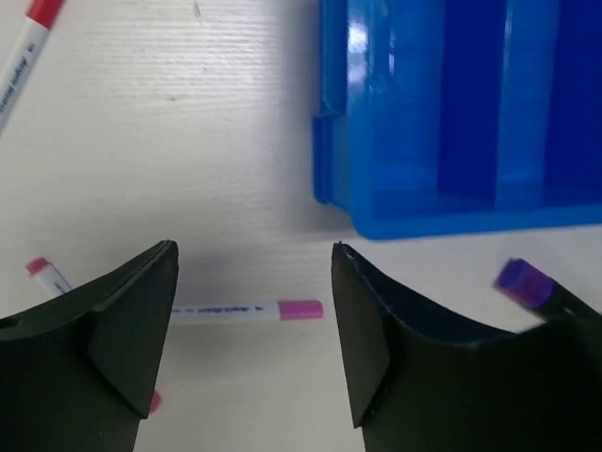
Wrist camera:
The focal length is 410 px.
Tell me whether the red-capped marker is left or right of the end effector.

Left!

From the camera, how far is the red-capped marker (metres)? Roughly is fine.

I'd estimate 0.22 m.

